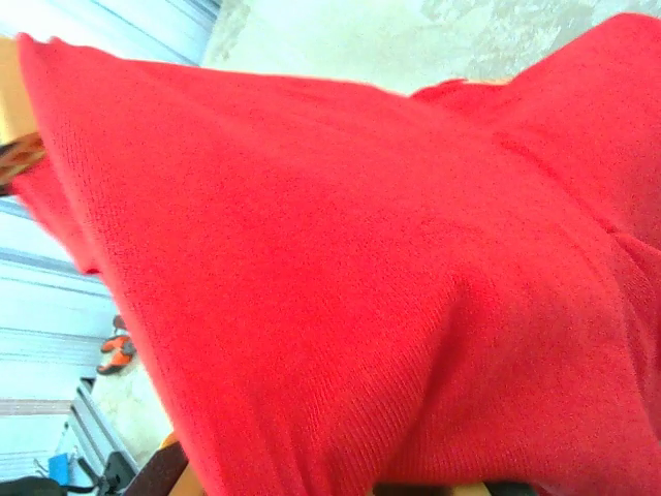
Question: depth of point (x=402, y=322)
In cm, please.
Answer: It's about 7.2 cm away.

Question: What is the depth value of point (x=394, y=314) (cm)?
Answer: About 7.3 cm from the camera.

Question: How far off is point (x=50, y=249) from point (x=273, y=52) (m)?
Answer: Looks like 0.460 m.

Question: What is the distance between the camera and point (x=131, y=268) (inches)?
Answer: About 2.9 in.

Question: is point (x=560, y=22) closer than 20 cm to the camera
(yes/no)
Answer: no

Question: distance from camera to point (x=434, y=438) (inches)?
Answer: 2.5 in, roughly.

